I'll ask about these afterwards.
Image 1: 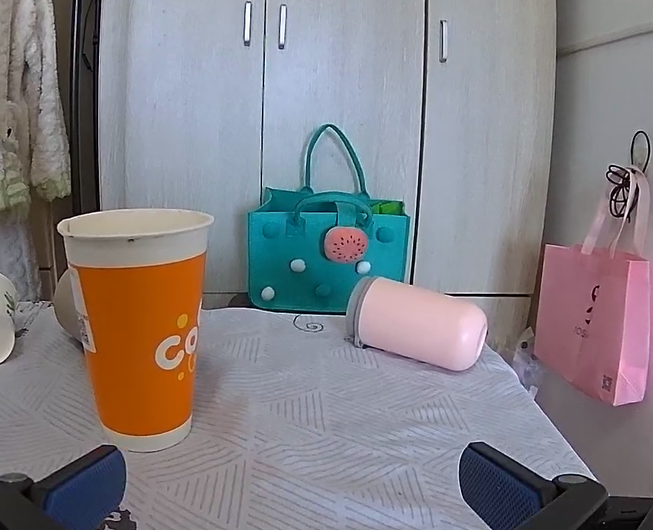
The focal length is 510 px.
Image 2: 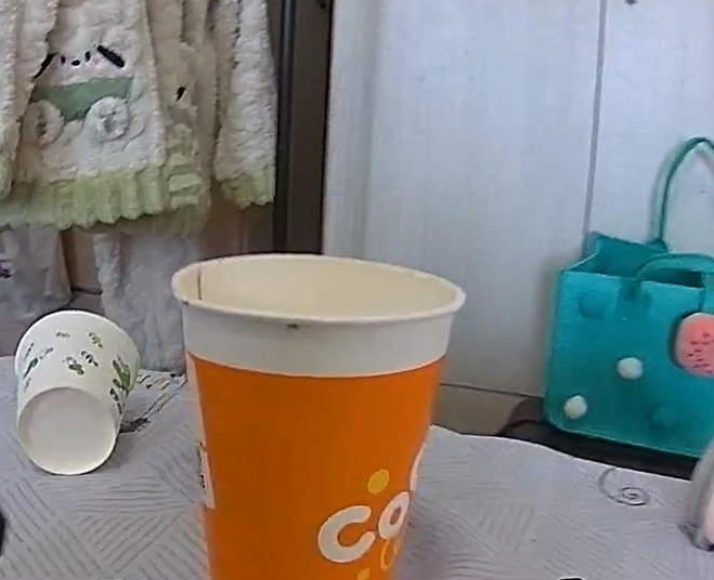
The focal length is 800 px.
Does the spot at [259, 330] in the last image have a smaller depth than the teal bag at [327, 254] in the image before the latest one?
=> Yes
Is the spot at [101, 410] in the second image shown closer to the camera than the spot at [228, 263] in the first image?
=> Yes
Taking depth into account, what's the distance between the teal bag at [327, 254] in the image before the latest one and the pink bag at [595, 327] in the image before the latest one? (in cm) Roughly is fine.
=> 53cm
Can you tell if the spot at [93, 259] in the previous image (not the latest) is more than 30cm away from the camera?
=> No
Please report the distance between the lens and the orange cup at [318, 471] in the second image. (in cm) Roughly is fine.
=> 23cm
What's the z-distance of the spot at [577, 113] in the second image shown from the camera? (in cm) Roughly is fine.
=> 101cm
